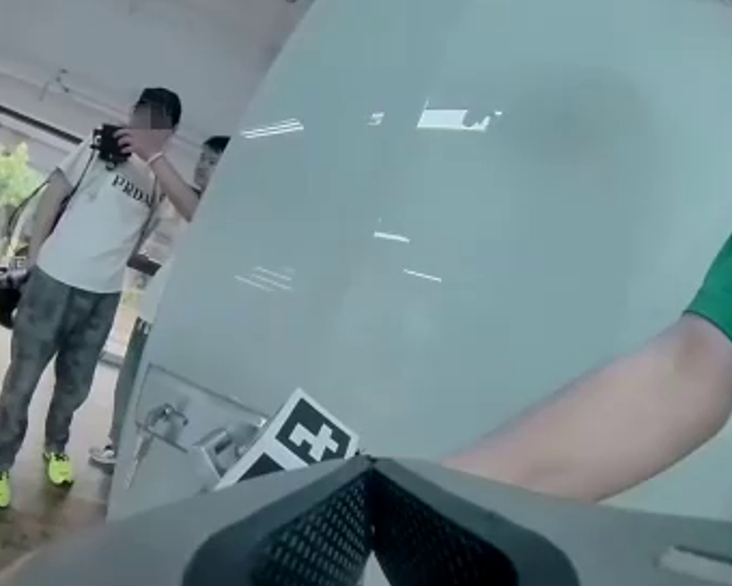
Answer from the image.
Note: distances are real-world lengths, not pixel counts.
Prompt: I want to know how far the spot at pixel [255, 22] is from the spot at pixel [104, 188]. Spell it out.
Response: two hundred sixty-two centimetres

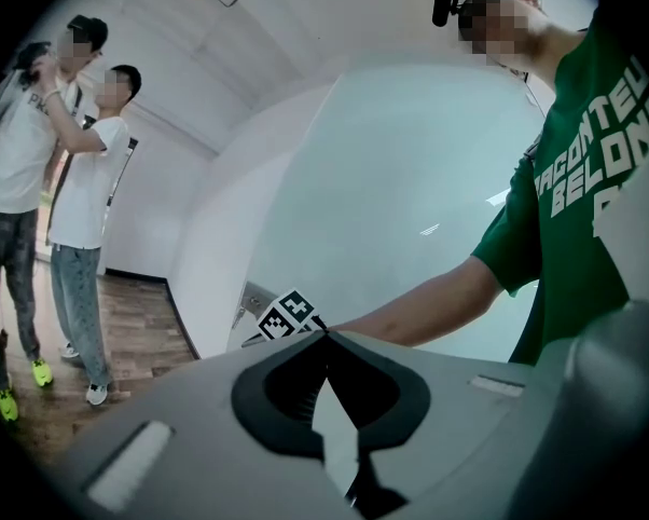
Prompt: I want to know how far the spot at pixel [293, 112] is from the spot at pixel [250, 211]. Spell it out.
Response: eighty-seven centimetres

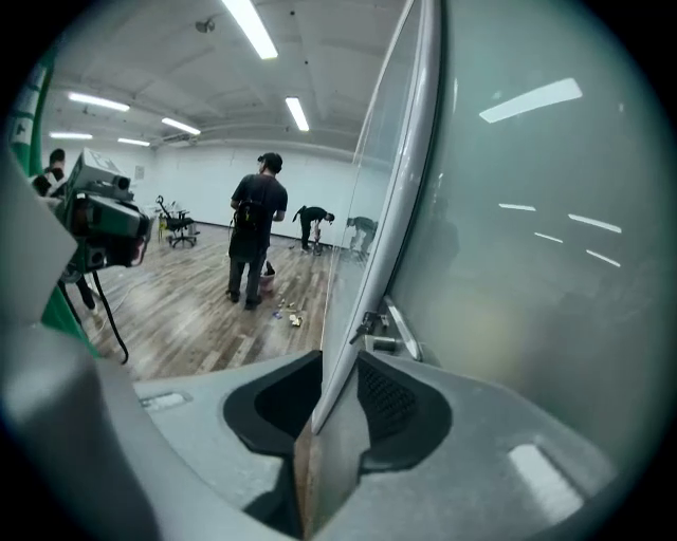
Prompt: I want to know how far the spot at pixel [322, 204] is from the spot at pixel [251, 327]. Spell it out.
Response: three hundred seventy-six centimetres

